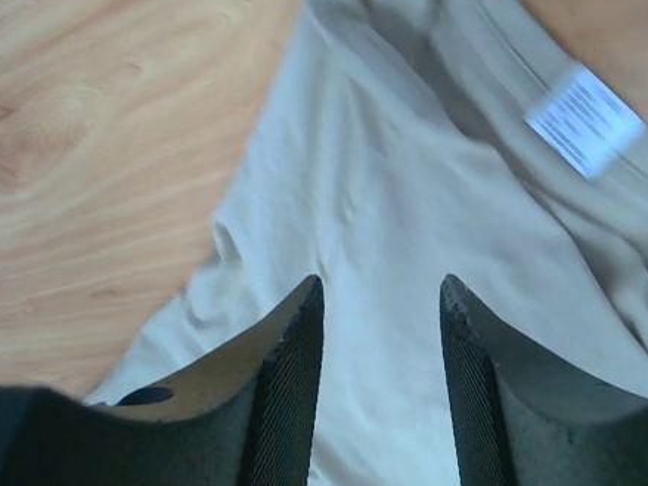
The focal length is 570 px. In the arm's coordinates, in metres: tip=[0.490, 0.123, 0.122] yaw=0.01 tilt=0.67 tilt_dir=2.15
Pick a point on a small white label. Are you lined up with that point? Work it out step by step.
Small white label: pixel (580, 117)
Spot straight below the gripper: (480, 192)
Error right in the image ~ 0.037 m
Error up in the image ~ 0.034 m
Image right, in the arm's axes = (cos(yaw), sin(yaw)) = (cos(0.01), sin(0.01)) = (1.000, 0.010)
Image up, in the arm's axes = (-sin(yaw), cos(yaw)) = (-0.010, 1.000)
Move = error right * image right + error up * image up = 0.037 * (1.000, 0.010) + 0.034 * (-0.010, 1.000) = (0.037, 0.034) m
Goal = tip + move = (0.490, 0.123) + (0.037, 0.034) = (0.527, 0.157) m
Length of the move = sqrt(0.037**2 + 0.034**2) = 0.050 m
Lined up (within 0.02 m)? 0.050 >= 0.02, so no
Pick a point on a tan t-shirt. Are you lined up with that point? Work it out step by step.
Tan t-shirt: pixel (397, 172)
Spot straight below the gripper: (480, 192)
Error right in the image ~ -0.037 m
Error up in the image ~ 0.005 m
Image right, in the arm's axes = (cos(yaw), sin(yaw)) = (cos(0.01), sin(0.01)) = (1.000, 0.010)
Image up, in the arm's axes = (-sin(yaw), cos(yaw)) = (-0.010, 1.000)
Move = error right * image right + error up * image up = -0.037 * (1.000, 0.010) + 0.005 * (-0.010, 1.000) = (-0.037, 0.005) m
Goal = tip + move = (0.490, 0.123) + (-0.037, 0.005) = (0.453, 0.128) m
Length of the move = sqrt((-0.037)**2 + 0.005**2) = 0.037 m
Lined up (within 0.02 m)? 0.037 >= 0.02, so no
